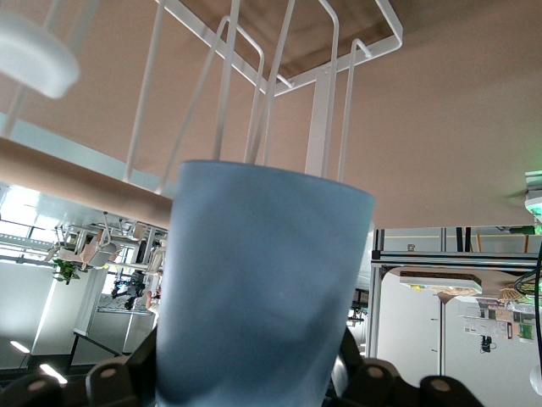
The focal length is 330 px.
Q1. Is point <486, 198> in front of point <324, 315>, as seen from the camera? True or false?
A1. False

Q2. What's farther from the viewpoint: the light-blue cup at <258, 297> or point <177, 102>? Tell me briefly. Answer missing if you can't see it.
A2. Point <177, 102>, by depth.

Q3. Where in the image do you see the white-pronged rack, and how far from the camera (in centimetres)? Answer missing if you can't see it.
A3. <322, 110>, 26.3 centimetres

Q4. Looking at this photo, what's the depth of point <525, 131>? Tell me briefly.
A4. Roughly 33.0 centimetres.

